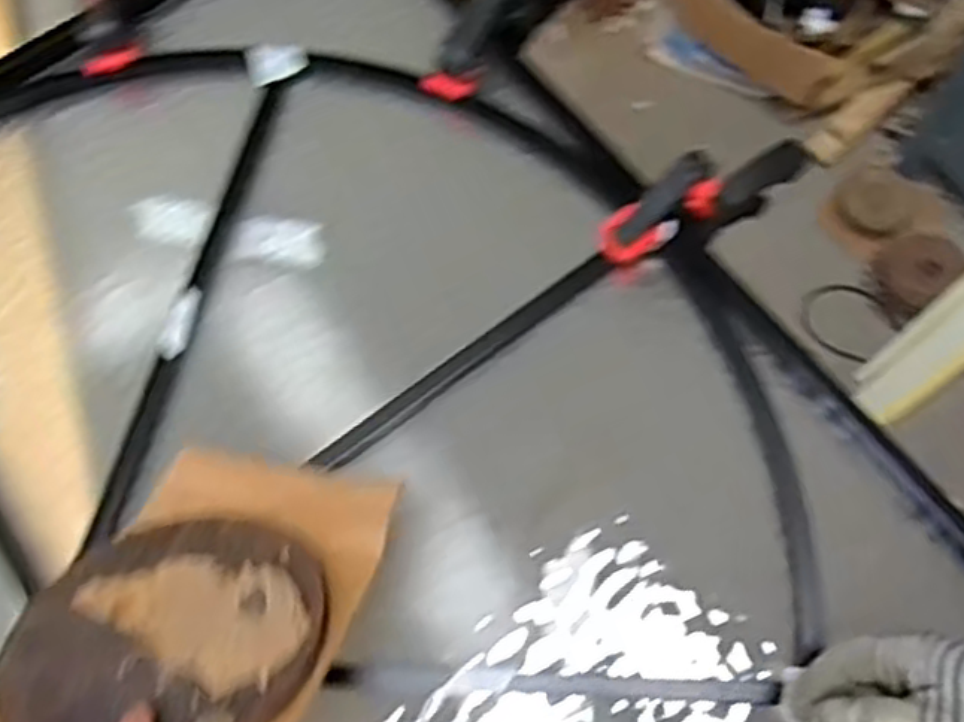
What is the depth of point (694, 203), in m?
0.663
